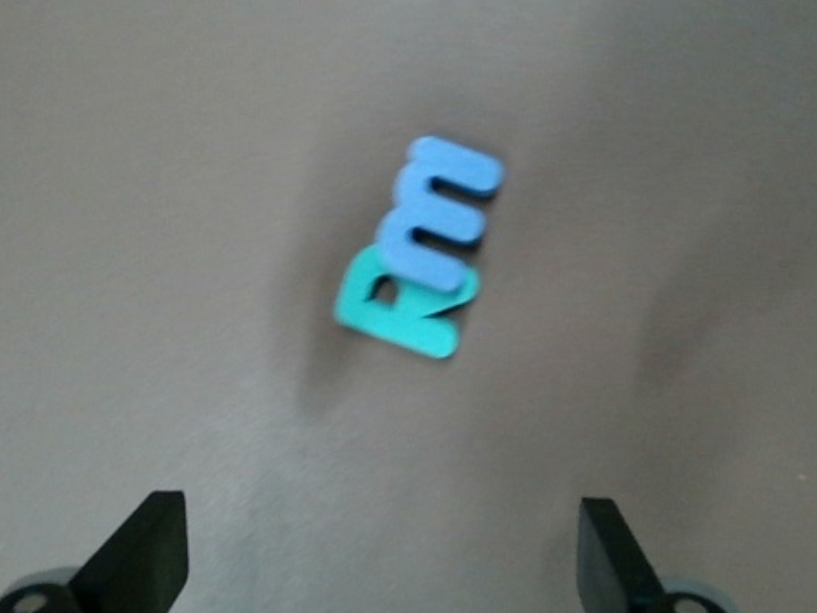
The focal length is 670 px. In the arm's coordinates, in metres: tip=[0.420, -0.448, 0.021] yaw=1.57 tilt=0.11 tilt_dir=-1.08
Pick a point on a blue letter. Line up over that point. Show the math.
Blue letter: pixel (446, 212)
Where the gripper would land: (398, 479)
Offset right in the picture ≈ 0.016 m
Offset up in the picture ≈ 0.077 m
Picture right, in the arm's axes = (cos(yaw), sin(yaw)) = (cos(1.57), sin(1.57)) = (0.001, 1.000)
Picture up, in the arm's axes = (-sin(yaw), cos(yaw)) = (-1.000, 0.001)
Move = offset right * picture right + offset up * picture up = 0.016 * (0.001, 1.000) + 0.077 * (-1.000, 0.001) = (-0.077, 0.016) m
New position = tip + move = (0.420, -0.448) + (-0.077, 0.016) = (0.343, -0.432) m
Distance to move = sqrt((-0.077)^2 + 0.016^2) = 0.079 m
Lined up before moving (within 0.02 m)? 0.079 >= 0.02, so no
